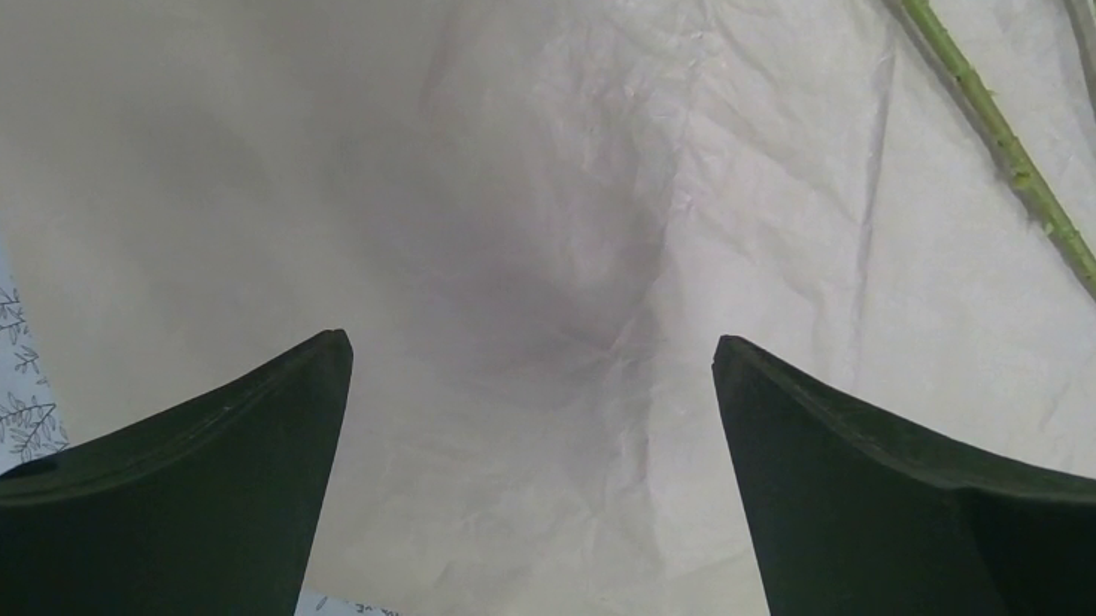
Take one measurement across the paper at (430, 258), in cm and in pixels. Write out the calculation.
Actual span ≈ 31.7 cm
Edges: (12, 258), (1057, 258)
Apparent span = 1057 - 12 = 1045 px
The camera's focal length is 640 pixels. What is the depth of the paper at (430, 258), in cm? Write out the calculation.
Distance = focal length · actual span / apparent span = 640 · 31.7 / 1045 = 19.4 cm
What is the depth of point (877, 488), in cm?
7.8
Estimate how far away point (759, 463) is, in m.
0.119
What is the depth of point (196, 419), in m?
0.091
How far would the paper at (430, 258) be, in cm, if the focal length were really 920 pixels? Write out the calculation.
Distance = focal length · actual span / apparent span = 920 · 31.7 / 1045 = 27.9 cm
